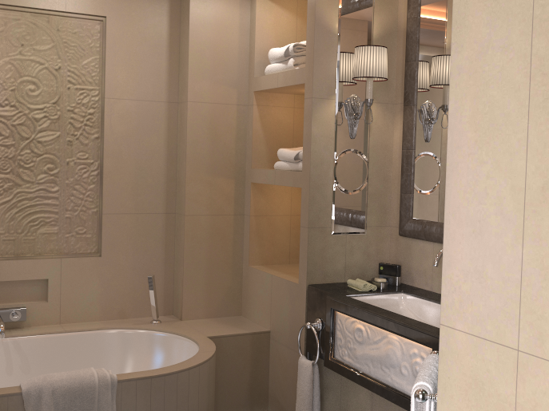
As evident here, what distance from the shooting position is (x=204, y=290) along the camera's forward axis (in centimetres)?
410

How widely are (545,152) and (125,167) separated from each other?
10.2ft

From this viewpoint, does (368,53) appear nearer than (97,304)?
Yes

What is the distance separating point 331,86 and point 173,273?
1474 millimetres

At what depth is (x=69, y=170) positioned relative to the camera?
3873 mm

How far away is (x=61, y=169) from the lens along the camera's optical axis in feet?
12.7

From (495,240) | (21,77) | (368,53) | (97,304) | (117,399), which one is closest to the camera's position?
(495,240)

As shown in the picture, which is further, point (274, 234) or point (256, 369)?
point (274, 234)

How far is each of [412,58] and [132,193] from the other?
171 cm

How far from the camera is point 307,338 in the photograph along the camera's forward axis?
11.5 feet

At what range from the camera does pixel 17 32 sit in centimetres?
370

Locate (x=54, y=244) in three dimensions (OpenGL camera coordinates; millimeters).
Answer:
(-1190, -211, -3875)

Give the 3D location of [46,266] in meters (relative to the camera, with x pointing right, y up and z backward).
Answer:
(-1.22, -0.33, -3.84)

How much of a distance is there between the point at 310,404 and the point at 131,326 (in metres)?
1.12

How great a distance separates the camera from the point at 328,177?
3530 millimetres

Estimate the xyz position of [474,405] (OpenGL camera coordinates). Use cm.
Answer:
(37, -37, -130)

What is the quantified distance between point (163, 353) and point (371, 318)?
135 cm

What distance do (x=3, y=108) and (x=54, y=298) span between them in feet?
3.44

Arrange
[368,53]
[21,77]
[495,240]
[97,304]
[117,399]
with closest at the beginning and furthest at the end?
[495,240] < [117,399] < [368,53] < [21,77] < [97,304]

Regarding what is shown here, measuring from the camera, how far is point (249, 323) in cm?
402

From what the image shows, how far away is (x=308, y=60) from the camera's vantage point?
349 centimetres

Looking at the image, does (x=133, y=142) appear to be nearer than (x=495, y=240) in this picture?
No

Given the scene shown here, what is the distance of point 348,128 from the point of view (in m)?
3.56
